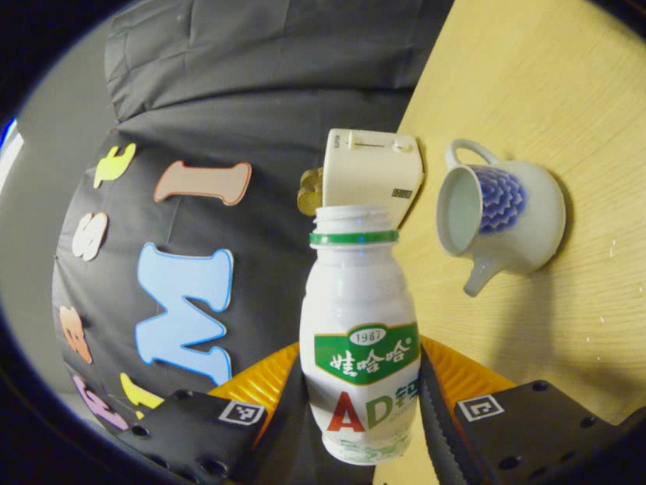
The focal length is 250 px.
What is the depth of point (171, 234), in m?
0.495
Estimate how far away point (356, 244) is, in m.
0.091
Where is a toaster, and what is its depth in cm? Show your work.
Position in the image: (371, 171)
Opposite edges: (323, 168), (421, 185)
Apparent span = √((421 − 323)² + (185 − 168)²) = 99 px
True span ≈ 14.0 cm
Depth = focal length × true span ÷ apparent span = 250 × 14.0 ÷ 99 = 35.4 cm
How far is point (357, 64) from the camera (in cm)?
49.5
